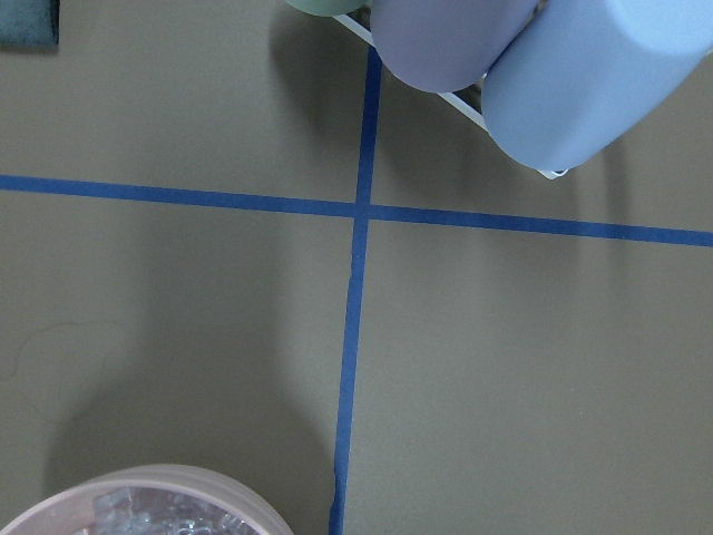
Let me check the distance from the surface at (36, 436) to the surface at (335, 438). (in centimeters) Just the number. 20.8
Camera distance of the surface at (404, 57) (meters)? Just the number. 0.274
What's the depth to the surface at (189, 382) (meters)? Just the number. 0.356
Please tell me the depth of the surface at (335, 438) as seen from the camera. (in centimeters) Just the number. 35.8
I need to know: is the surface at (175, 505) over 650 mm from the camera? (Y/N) N.
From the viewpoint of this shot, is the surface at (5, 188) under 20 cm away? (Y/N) N.
